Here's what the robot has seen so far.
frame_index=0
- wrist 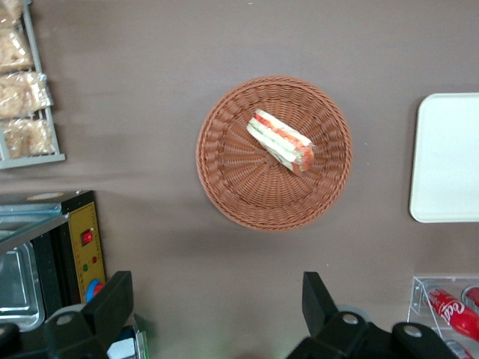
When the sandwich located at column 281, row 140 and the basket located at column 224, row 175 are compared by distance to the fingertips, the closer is the sandwich.
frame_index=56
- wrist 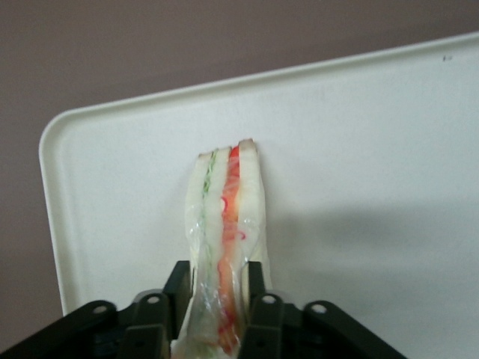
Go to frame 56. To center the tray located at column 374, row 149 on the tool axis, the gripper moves 11.2 cm right and 6.8 cm up.
